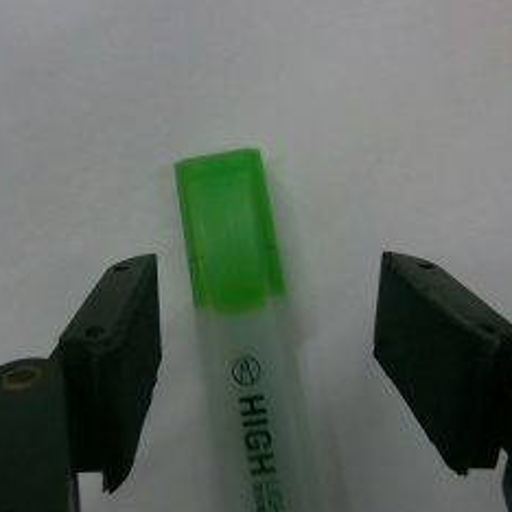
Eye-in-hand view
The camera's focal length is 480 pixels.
Tell me if the green cap is wider than 5 cm.
Answer: No.
Length of the green cap (longest side) (cm)? A rough figure will do.
Answer: 4 cm.
